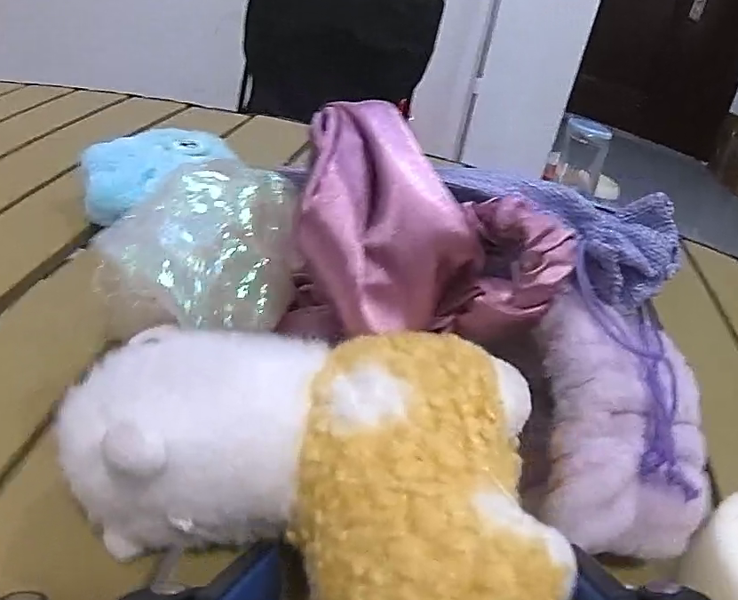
* **more distant: the spot at column 638, row 57 or the spot at column 318, row 239:** the spot at column 638, row 57
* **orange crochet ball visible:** no
* **camera proximity the spot at column 734, row 247 vs the spot at column 102, row 41:** the spot at column 102, row 41
* **iridescent crinkled bag in frame:** yes
